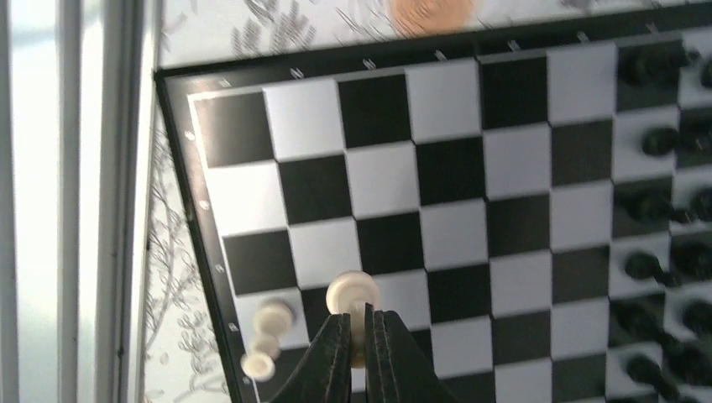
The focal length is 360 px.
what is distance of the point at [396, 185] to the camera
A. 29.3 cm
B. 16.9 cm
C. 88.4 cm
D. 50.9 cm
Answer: B
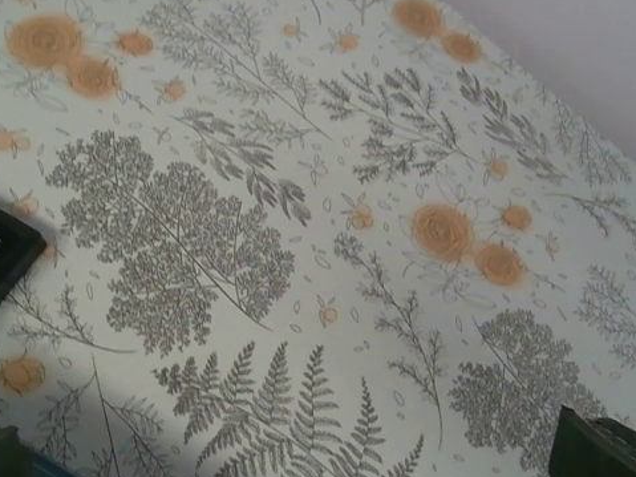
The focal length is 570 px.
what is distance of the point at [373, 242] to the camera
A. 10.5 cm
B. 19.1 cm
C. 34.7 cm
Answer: C
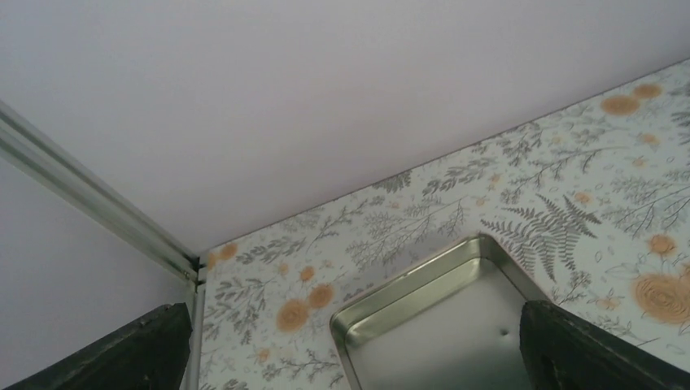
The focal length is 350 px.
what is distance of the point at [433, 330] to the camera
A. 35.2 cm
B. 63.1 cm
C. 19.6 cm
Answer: A
